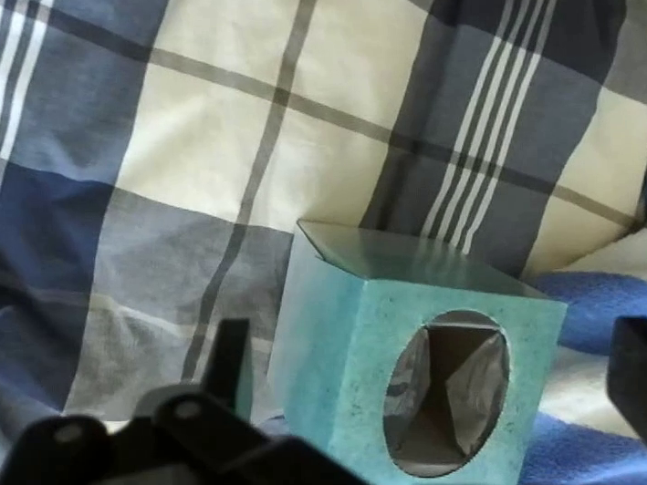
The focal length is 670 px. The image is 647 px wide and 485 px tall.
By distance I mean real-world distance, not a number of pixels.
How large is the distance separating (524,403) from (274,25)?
9.62 inches

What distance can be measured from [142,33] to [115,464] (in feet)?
0.98

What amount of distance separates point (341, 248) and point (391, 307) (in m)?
0.06

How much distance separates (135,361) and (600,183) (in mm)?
346

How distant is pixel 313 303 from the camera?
35.5cm

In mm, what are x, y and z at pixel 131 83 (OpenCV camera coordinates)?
(-105, -87, 365)

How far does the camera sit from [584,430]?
434mm

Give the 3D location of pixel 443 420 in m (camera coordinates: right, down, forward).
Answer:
(0.062, 0.093, 0.346)

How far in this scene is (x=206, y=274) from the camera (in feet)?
1.36

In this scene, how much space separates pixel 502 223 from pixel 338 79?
159 mm

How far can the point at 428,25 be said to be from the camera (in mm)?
410

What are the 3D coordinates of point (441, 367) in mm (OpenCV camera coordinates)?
(60, 65, 344)

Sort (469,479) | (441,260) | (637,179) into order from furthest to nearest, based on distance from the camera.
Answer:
1. (637,179)
2. (441,260)
3. (469,479)

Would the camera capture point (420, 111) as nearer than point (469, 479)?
No

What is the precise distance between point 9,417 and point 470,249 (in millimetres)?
320

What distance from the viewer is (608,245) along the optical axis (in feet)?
1.63

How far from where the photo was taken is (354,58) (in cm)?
39.7

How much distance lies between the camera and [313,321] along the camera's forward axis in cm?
34.9

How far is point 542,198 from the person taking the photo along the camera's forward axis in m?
0.47

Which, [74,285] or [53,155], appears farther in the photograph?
[74,285]

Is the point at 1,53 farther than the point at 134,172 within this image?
No

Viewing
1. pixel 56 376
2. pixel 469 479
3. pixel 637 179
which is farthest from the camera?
pixel 637 179

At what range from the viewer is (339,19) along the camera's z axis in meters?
0.39
